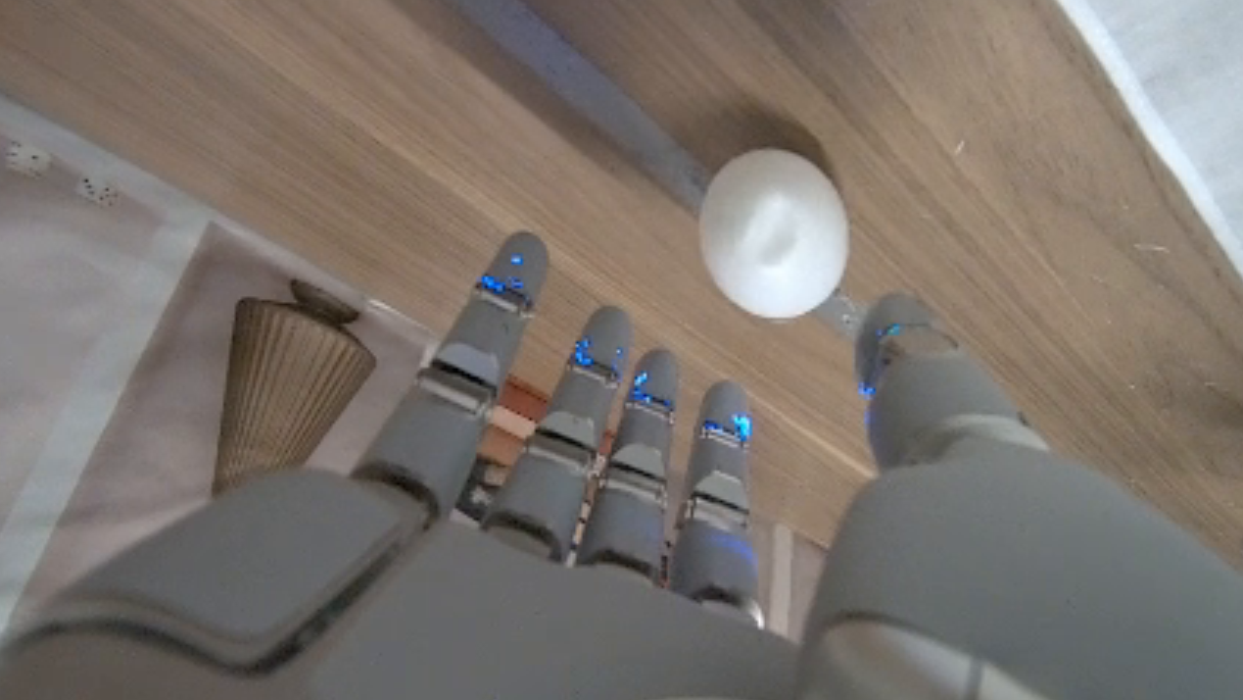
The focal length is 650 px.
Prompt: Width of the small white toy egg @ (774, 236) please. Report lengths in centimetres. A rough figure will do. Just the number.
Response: 4

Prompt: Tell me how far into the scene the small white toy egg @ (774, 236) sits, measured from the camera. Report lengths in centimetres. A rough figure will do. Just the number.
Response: 18

